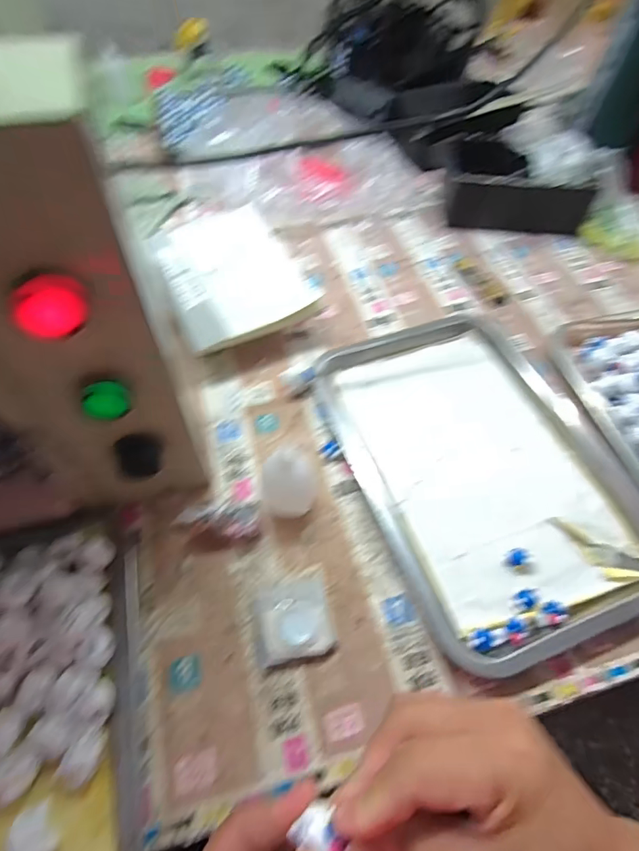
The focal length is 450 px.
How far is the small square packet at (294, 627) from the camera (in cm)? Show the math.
Edge pixels: (285, 580), (302, 661)
Physical size ≈ 5.9 cm
Size in the image = √((302 - 285)² + (661 - 580)²) = 83 px
Distance = focal length × physical size / size in the image = 450 × 5.9 / 83 = 32.0 cm
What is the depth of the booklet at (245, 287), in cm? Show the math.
Edge pixels: (179, 320), (300, 265)
Physical size ≈ 14.9 cm
Size in the image = √((300 - 179)² + (320 - 265)²) = 133 px
Distance = focal length × physical size / size in the image = 450 × 14.9 / 133 = 50.4 cm
